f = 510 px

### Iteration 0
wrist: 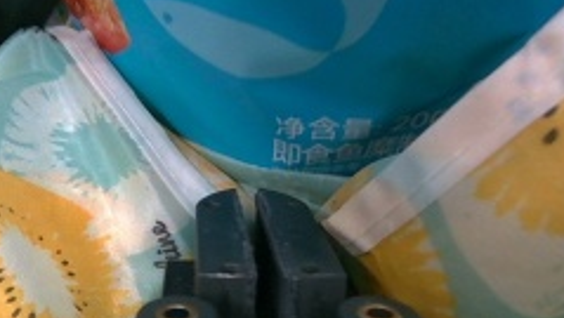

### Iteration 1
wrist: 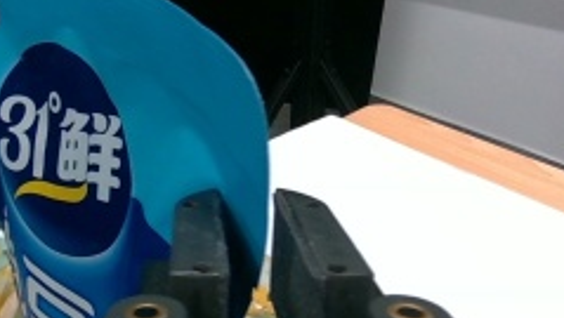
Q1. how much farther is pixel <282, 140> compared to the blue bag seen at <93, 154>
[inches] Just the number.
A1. 15.9

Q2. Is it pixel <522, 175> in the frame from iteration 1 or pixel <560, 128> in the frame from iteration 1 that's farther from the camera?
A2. pixel <560, 128> in the frame from iteration 1

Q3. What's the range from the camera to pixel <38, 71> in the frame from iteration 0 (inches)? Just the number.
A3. 5.2

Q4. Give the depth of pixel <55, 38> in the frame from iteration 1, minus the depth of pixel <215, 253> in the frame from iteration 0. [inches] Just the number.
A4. 2.4

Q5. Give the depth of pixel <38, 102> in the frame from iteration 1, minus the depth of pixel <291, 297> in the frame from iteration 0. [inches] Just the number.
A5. 3.0

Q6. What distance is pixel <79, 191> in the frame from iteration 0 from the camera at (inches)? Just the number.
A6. 3.9

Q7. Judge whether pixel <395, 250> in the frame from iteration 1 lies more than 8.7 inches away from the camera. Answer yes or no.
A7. yes

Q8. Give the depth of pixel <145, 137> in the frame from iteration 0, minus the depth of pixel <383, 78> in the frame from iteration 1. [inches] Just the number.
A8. -65.1

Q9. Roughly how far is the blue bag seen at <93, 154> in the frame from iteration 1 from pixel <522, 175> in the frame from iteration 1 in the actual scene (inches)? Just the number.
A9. 18.3

